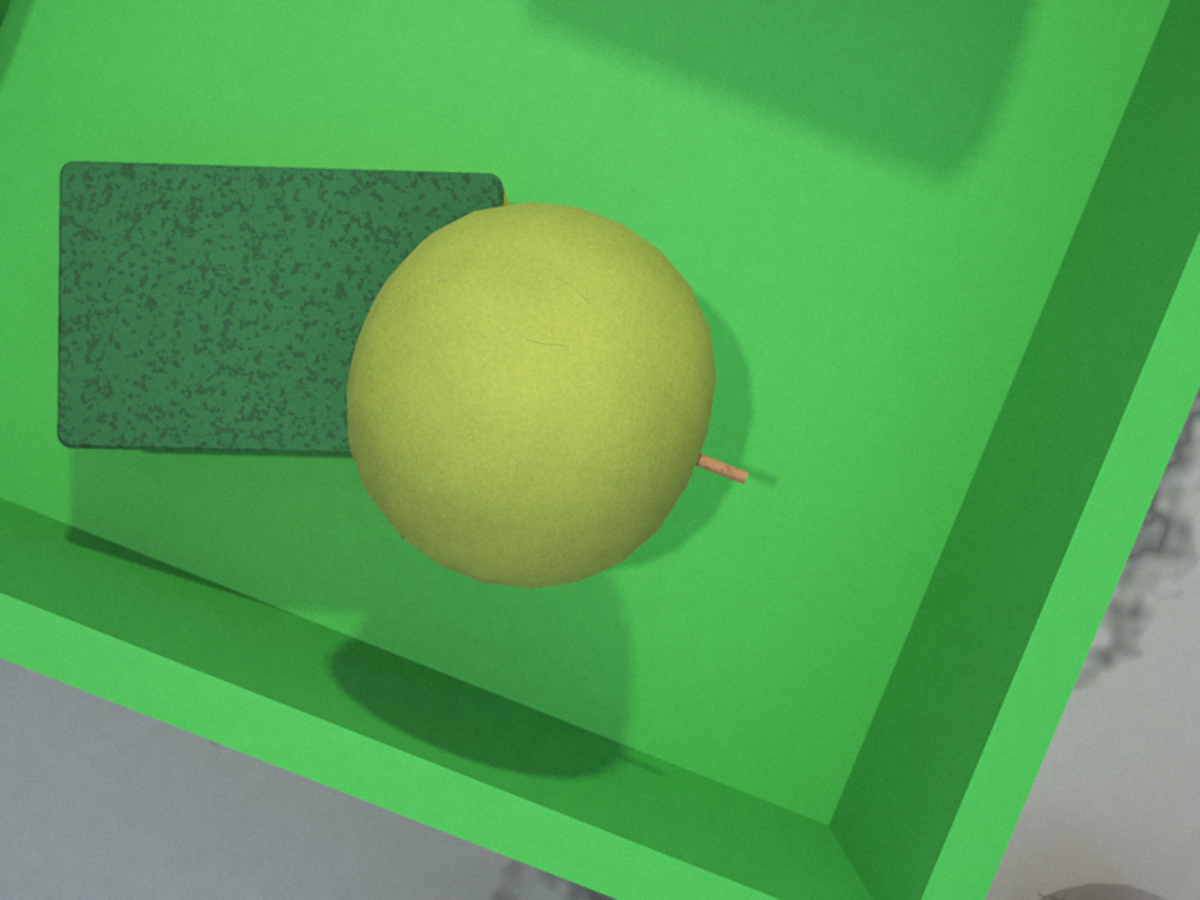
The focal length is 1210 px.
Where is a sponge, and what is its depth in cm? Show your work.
Location: (229, 297)
Edges: (278, 453), (285, 167)
Size in the image = √((285 - 278)² + (453 - 167)²) = 286 px
Real size ≈ 6.4 cm
Depth = focal length × real size / size in the image = 1210 × 6.4 / 286 = 27.1 cm
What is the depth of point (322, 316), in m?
0.27
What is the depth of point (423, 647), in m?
0.32
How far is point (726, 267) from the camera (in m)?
0.31
